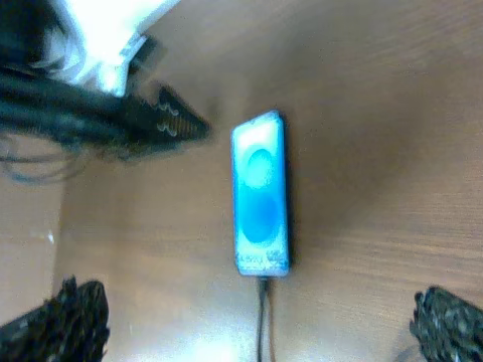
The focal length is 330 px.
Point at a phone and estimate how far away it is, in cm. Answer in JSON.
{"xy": [262, 247], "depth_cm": 32.3}
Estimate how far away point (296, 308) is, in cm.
29.6
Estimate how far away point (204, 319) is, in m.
0.387
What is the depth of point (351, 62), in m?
0.291
